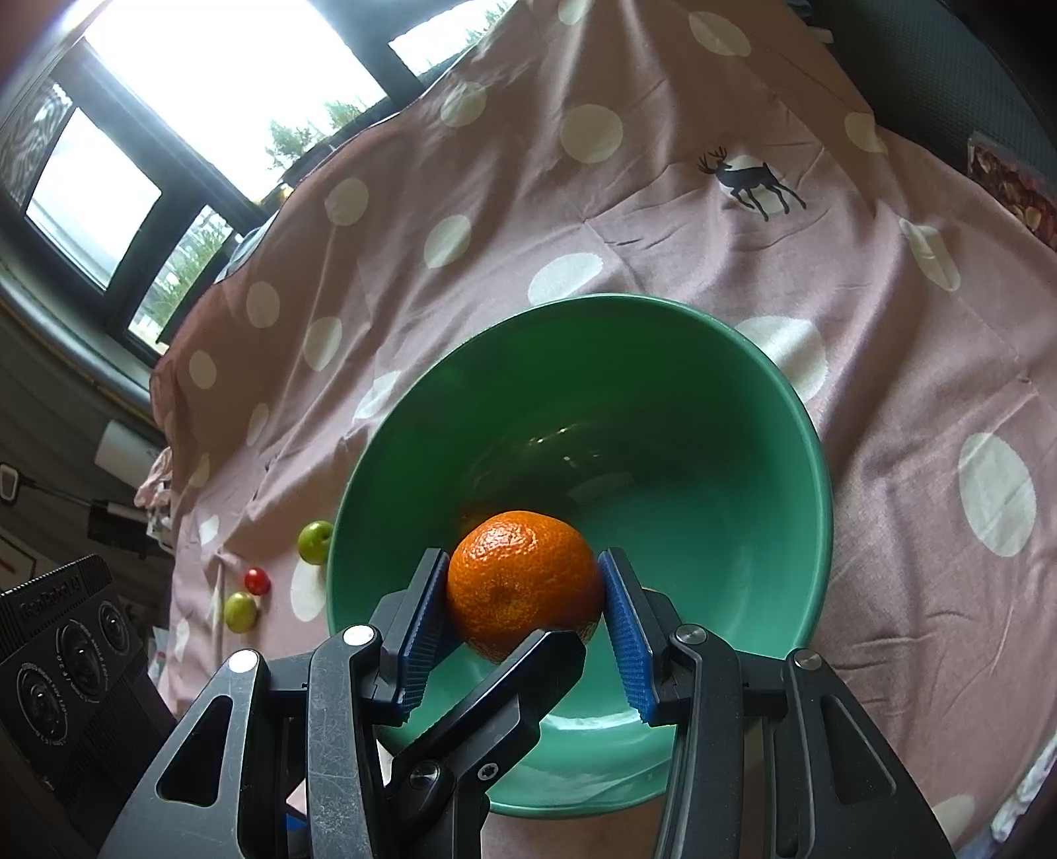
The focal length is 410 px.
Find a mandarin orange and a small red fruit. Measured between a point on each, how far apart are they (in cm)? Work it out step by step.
Mandarin orange: at (522, 585), depth ≈ 9.6 cm
Small red fruit: at (256, 580), depth ≈ 32.5 cm
Offset in the image plane ≈ 28.2 cm
Depth offset = 32.5 - 9.6 = 22.9 cm
Distance = √(offset in the image plane² + depth offset²) = √(28.2² + 22.9²) = 36.3 cm
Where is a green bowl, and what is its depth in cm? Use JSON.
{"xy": [787, 423], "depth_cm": 10.7}
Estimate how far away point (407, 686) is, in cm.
7.0
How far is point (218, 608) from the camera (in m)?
0.324
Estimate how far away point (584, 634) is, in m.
0.101
